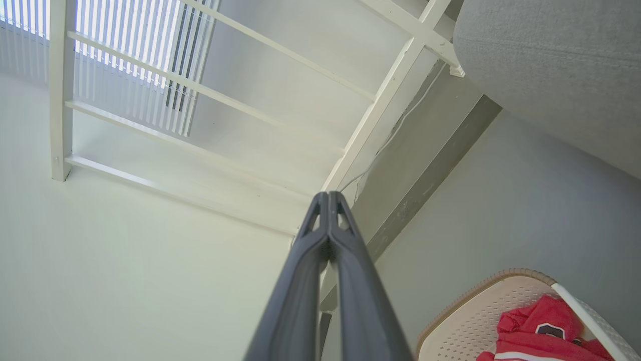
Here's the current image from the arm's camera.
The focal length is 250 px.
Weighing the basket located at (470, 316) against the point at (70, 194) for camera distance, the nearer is the basket located at (470, 316).
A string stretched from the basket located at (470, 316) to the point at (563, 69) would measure 36.4 centimetres.
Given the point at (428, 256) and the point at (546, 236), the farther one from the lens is the point at (428, 256).
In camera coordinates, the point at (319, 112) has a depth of 96.9 centimetres.
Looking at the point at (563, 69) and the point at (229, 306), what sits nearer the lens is the point at (563, 69).
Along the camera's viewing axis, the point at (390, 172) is 83.9 centimetres out.
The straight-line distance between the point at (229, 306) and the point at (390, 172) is 74.3 centimetres.
